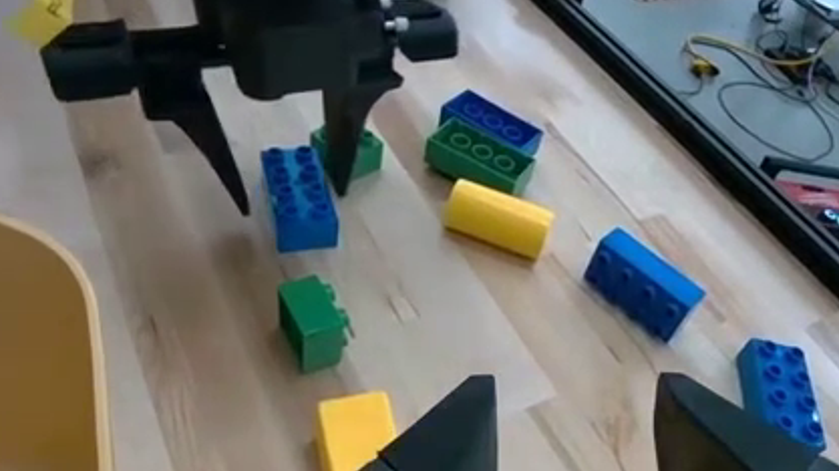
The axial distance from the jaws to the blue block at column 636, row 280 is 0.252 m.
The axial distance from the jaws to the yellow block at column 489, row 216 is 0.276 m.
The axial distance from the jaws to the green brick at column 467, row 155 is 0.332 m.
In the photo, the green brick at column 467, row 155 is found to the left of the gripper.
To reach the blue block at column 636, row 280, the hand has to go right.
